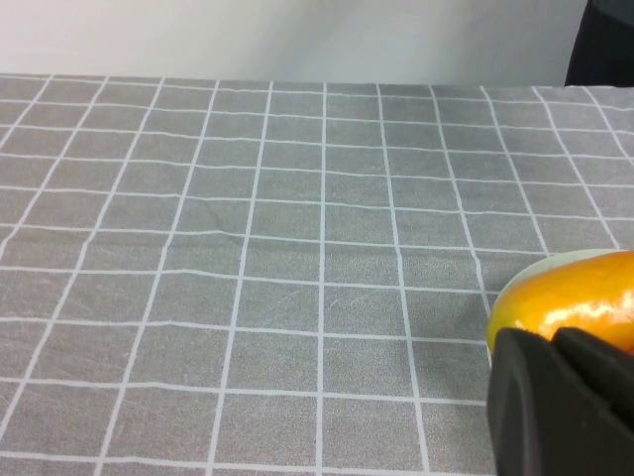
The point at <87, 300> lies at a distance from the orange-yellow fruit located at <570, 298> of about 0.249 m.
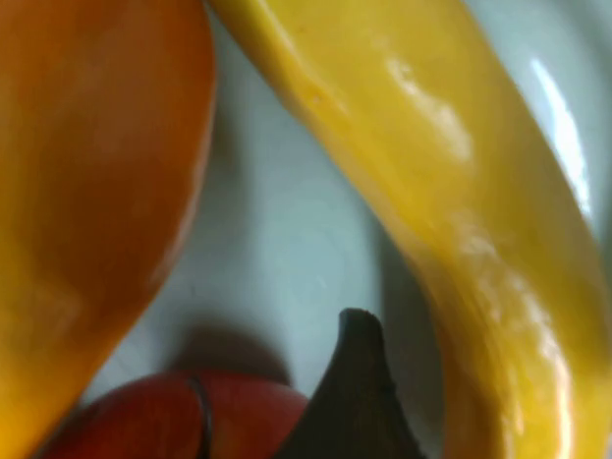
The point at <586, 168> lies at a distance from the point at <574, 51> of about 0.027 m.
